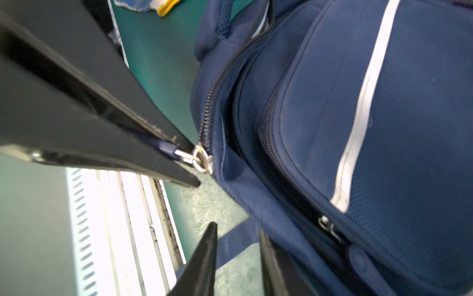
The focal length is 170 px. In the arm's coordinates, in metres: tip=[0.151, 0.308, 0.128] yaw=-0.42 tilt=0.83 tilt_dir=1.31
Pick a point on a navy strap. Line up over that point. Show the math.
Navy strap: pixel (235, 242)
Spot straight below the gripper: (255, 224)
Gap right in the picture ≈ -0.025 m
Gap up in the picture ≈ -0.019 m
Picture right, in the arm's axes = (cos(yaw), sin(yaw)) = (cos(-0.42), sin(-0.42)) = (0.913, -0.408)
Picture up, in the arm's axes = (-sin(yaw), cos(yaw)) = (0.408, 0.913)
Move = gap right * picture right + gap up * picture up = -0.025 * (0.913, -0.408) + (-0.019) * (0.408, 0.913) = (-0.031, -0.007) m
Goal = tip + move = (0.151, 0.308) + (-0.031, -0.007) = (0.120, 0.301) m
Length of the move = sqrt((-0.031)^2 + (-0.007)^2) = 0.032 m
Lined up before the move (within 0.02 m)? 0.032 >= 0.02, so no
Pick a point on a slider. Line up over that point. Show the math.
Slider: pixel (202, 158)
Spot straight below the gripper: (255, 224)
Gap right in the picture ≈ -0.015 m
Gap up in the picture ≈ 0.035 m
Picture right, in the arm's axes = (cos(yaw), sin(yaw)) = (cos(-0.42), sin(-0.42)) = (0.913, -0.408)
Picture up, in the arm's axes = (-sin(yaw), cos(yaw)) = (0.408, 0.913)
Move = gap right * picture right + gap up * picture up = -0.015 * (0.913, -0.408) + 0.035 * (0.408, 0.913) = (0.001, 0.038) m
Goal = tip + move = (0.151, 0.308) + (0.001, 0.038) = (0.152, 0.346) m
Length of the move = sqrt(0.001^2 + 0.038^2) = 0.038 m
Lined up before the move (within 0.02 m)? 0.038 >= 0.02, so no
